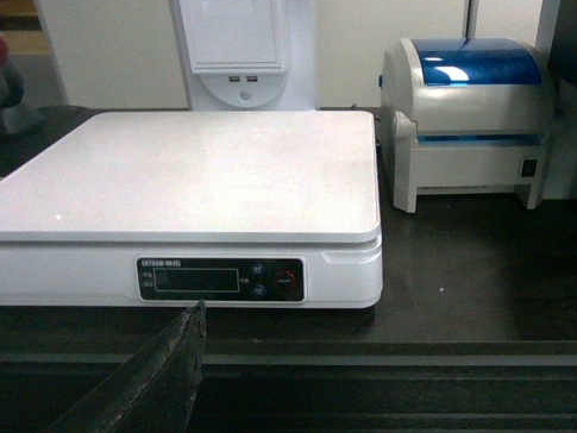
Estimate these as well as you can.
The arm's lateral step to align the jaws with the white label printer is 10.2 cm to the right.
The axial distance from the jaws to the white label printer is 41.1 cm.
